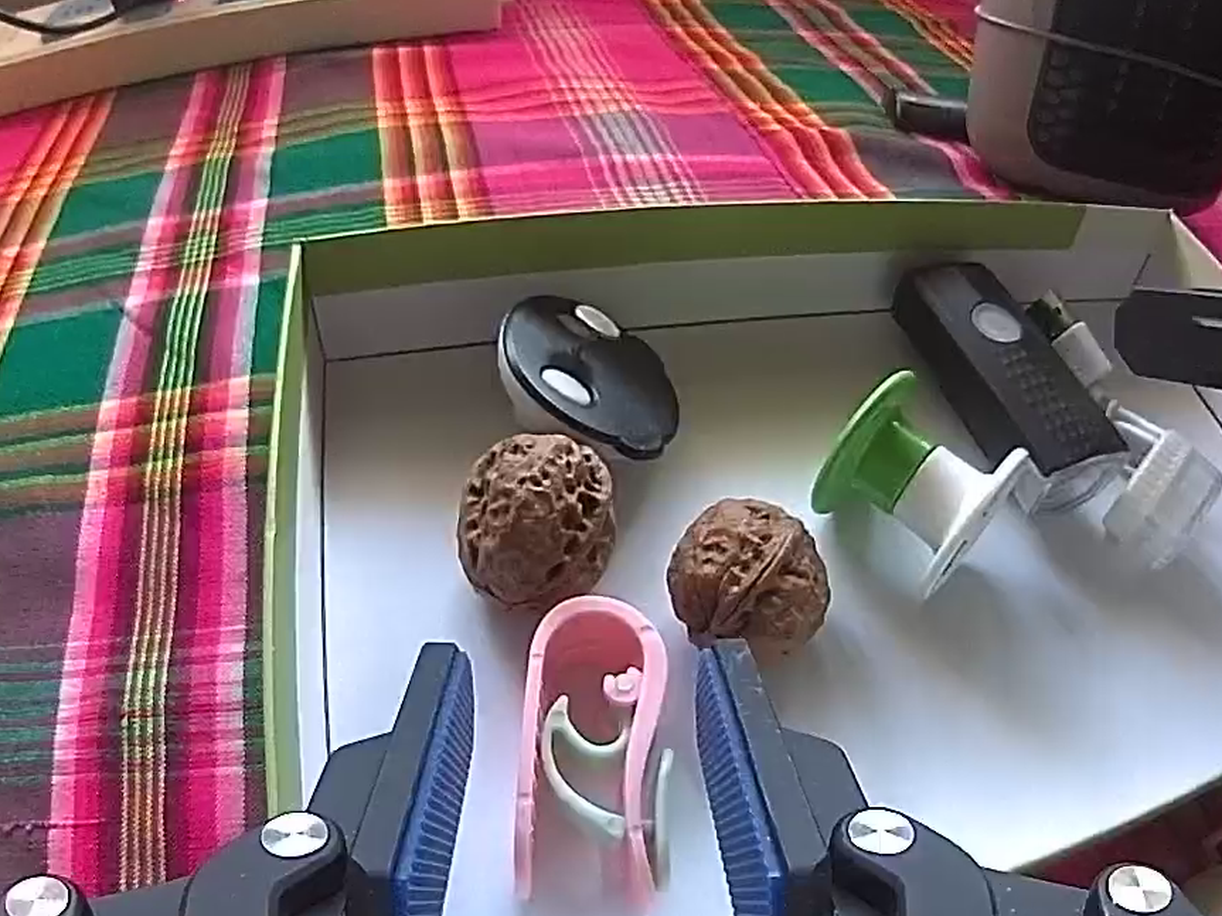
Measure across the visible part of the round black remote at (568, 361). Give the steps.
True span ≈ 4.1 cm
Edges: (498, 324), (680, 422)
Span in the image = √((680 − 498)² + (422 − 324)²) = 207 px
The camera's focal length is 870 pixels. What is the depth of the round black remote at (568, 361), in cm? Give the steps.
Depth = focal length × true span / span in the image = 870 × 4.1 / 207 = 17.2 cm
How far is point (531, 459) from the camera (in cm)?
14.3
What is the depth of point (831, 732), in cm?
14.2
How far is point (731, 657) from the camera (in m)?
0.111
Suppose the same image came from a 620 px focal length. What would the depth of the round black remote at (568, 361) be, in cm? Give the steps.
Depth = focal length × true span / span in the image = 620 × 4.1 / 207 = 12.3 cm
